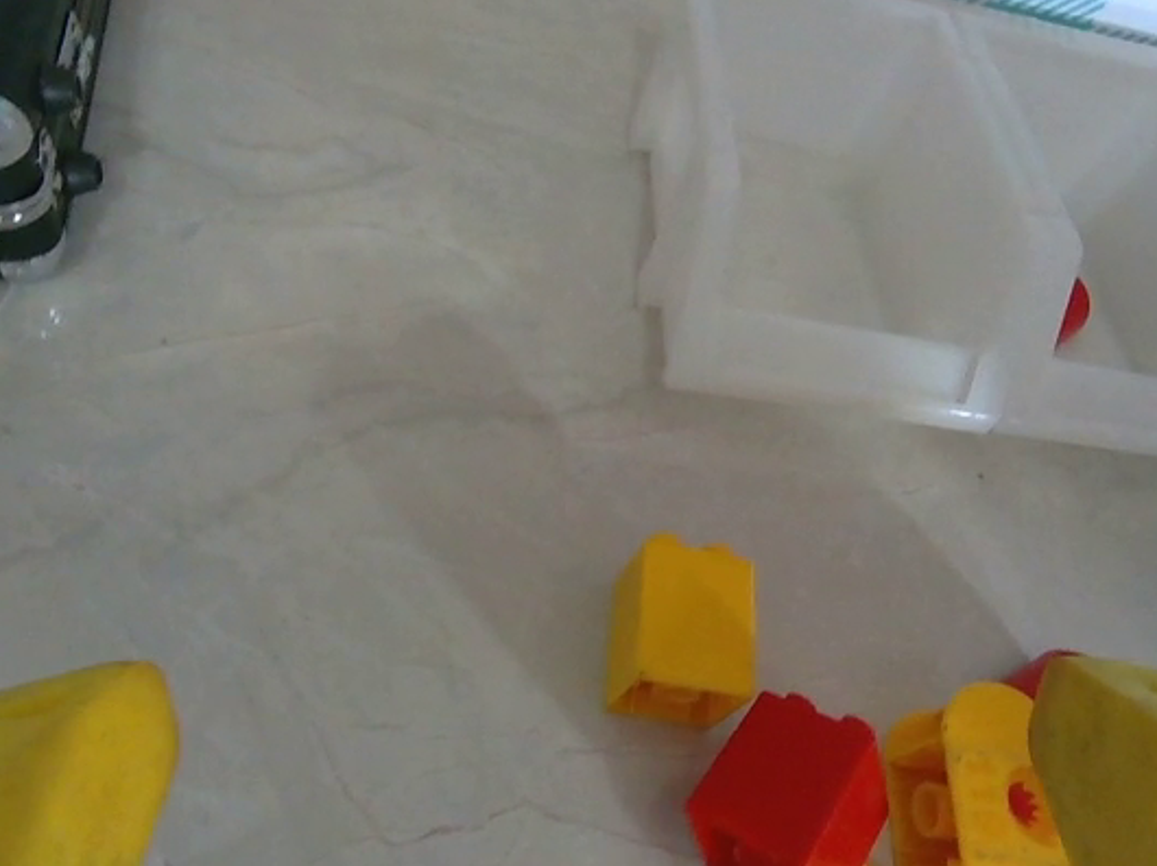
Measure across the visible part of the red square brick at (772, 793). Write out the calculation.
Physical span ≈ 4.3 cm
Opposite edges: (713, 762), (871, 846)
Span in the image = √((871 - 713)² + (846 - 762)²) = 179 px
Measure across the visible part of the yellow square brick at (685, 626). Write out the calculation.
Physical span ≈ 4.8 cm
Opposite edges: (675, 723), (694, 547)
Span in the image = √((694 - 675)² + (723 - 547)²) = 177 px
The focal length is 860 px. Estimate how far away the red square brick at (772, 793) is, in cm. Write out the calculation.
Distance = focal length · physical span / span in the image = 860 · 4.3 / 179 = 20.7 cm
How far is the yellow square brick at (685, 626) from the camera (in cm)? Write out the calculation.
Distance = focal length · physical span / span in the image = 860 · 4.8 / 177 = 23.3 cm
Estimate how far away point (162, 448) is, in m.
0.244
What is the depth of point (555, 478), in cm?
27.3
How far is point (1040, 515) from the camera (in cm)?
31.6
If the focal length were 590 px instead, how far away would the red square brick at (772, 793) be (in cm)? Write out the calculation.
Distance = focal length · physical span / span in the image = 590 · 4.3 / 179 = 14.2 cm
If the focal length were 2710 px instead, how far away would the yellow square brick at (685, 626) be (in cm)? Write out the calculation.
Distance = focal length · physical span / span in the image = 2710 · 4.8 / 177 = 73.5 cm
